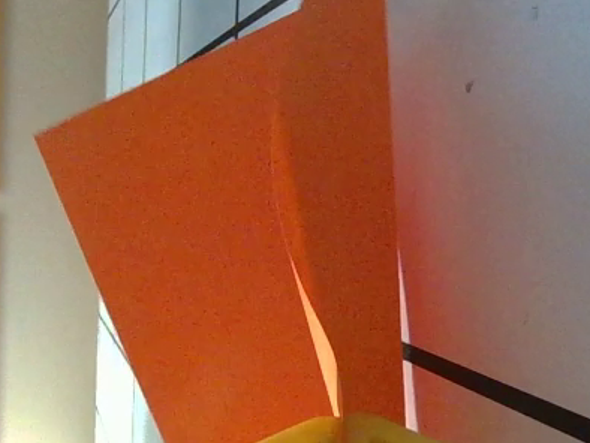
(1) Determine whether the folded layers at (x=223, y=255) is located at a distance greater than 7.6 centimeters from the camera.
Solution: yes
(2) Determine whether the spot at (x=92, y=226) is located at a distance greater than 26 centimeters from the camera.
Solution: no
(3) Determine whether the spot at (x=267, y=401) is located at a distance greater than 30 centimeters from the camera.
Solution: no
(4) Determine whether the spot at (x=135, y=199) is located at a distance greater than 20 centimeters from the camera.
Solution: no
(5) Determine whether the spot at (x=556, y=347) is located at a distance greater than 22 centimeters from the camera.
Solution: no
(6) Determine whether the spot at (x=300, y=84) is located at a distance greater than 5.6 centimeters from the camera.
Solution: yes
